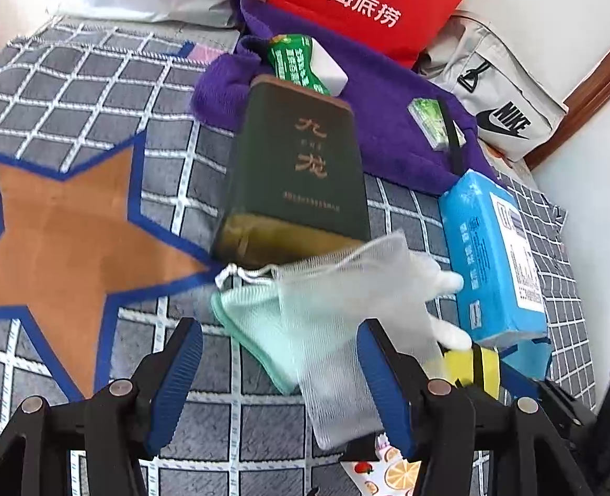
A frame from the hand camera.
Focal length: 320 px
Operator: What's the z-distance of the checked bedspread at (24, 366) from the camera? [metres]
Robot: 0.111 metres.
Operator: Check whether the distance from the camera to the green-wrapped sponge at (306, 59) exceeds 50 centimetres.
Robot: No.
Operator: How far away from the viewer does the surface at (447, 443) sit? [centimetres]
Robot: 5.7 centimetres.
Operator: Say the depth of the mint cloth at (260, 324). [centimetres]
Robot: 17.0 centimetres.
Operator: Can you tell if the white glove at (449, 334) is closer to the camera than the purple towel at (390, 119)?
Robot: Yes.
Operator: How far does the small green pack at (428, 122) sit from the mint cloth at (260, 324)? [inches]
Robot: 13.0 inches.
